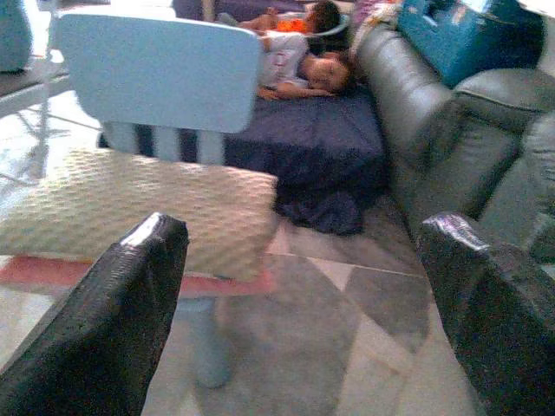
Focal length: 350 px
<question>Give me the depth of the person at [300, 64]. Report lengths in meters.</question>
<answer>1.313 meters</answer>
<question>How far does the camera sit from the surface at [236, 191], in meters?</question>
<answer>0.620 meters</answer>
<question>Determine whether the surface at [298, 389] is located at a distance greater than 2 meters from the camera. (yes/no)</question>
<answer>No</answer>
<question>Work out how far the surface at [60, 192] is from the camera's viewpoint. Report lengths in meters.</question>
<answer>0.568 meters</answer>
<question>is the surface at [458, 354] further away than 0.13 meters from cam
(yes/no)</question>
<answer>No</answer>
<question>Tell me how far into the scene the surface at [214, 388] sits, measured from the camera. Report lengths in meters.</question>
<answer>0.766 meters</answer>
